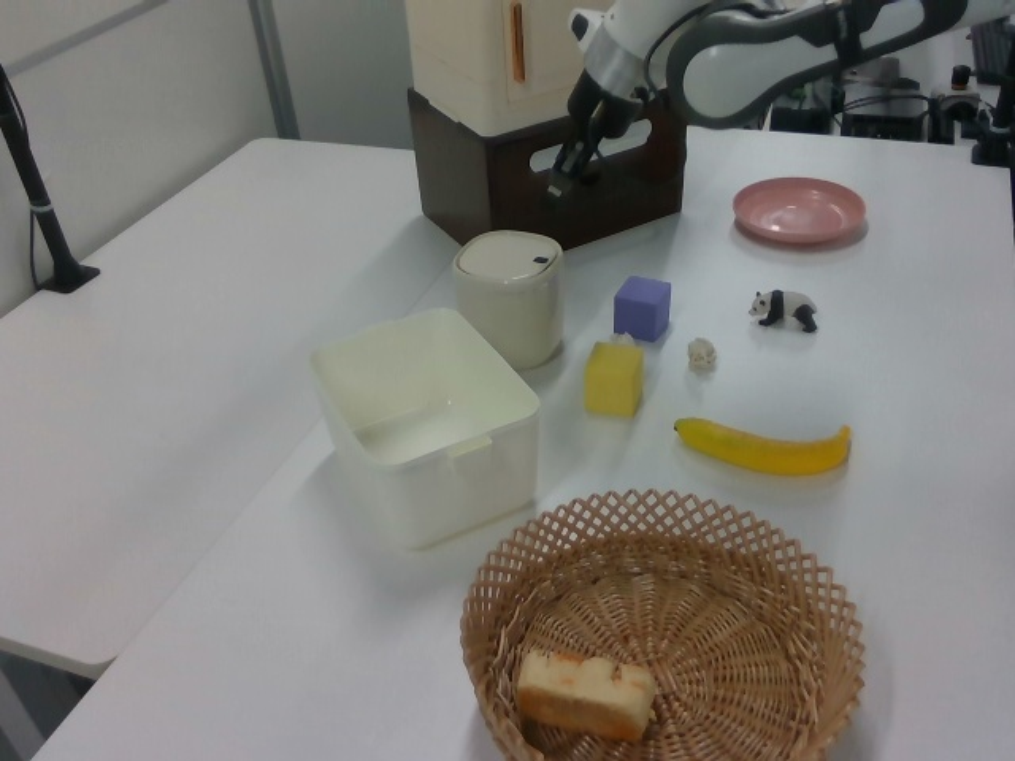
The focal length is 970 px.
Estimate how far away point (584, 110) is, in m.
1.040
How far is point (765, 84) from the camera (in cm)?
87.1
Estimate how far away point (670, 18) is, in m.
0.942
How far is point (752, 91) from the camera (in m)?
0.875
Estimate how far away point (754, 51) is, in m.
0.858
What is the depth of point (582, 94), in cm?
103.7
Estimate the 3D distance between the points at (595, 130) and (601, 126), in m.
0.009
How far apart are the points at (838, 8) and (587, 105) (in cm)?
28.7
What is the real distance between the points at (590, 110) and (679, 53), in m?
0.161
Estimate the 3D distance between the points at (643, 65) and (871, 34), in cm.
23.2
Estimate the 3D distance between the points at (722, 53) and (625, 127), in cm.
20.3
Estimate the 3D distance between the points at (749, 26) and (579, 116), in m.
0.229
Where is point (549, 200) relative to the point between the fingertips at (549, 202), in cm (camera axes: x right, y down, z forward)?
-0.1, 0.1, -1.6
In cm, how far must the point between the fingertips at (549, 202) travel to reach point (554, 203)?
1.9
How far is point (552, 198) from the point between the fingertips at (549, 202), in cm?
2.2
